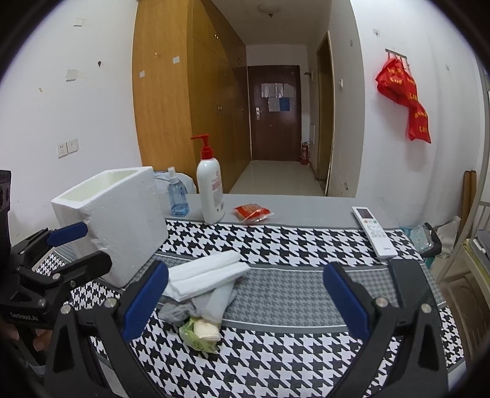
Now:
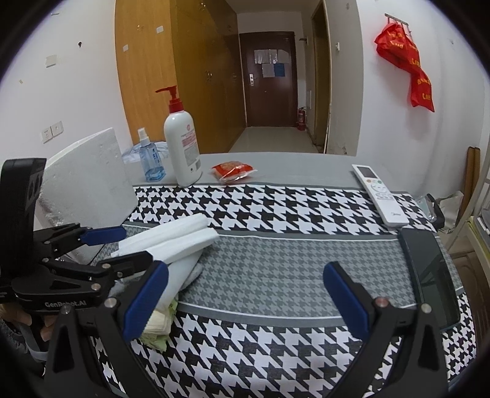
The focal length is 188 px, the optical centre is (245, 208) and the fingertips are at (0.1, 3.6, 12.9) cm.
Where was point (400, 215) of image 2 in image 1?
[390, 249]
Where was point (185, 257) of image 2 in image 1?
[224, 284]
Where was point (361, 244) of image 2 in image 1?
[358, 273]
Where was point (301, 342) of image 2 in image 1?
[315, 343]
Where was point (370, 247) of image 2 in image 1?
[365, 275]
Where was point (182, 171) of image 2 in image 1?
[209, 211]
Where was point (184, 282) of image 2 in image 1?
[227, 303]
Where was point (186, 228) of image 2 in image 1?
[224, 262]
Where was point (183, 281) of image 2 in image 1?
[227, 302]
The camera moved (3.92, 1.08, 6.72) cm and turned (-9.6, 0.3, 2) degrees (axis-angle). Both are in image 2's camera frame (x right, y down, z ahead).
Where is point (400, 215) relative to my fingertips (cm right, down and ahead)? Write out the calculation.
Match in image 1: (390, 249)
Lens distortion: too large to triangulate
Depth ≈ 21.7 cm
Right of the camera ≈ 24.1 cm
Down from the camera ≈ 1.2 cm
Offset = (right, down, depth) - fingertips = (24.1, 1.2, 21.7) - (0.1, 3.6, 12.9) = (24.0, -2.4, 8.8) cm
Is that point where the fingertips would close? no
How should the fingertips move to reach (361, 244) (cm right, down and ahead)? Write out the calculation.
Match in image 1: (358, 273)
Lens distortion: too large to triangulate
Depth ≈ 21.0 cm
Right of the camera ≈ 15.4 cm
Down from the camera ≈ 4.7 cm
Offset = (right, down, depth) - fingertips = (15.4, 4.7, 21.0) - (0.1, 3.6, 12.9) = (15.3, 1.1, 8.1) cm
Is that point where the fingertips would close? no
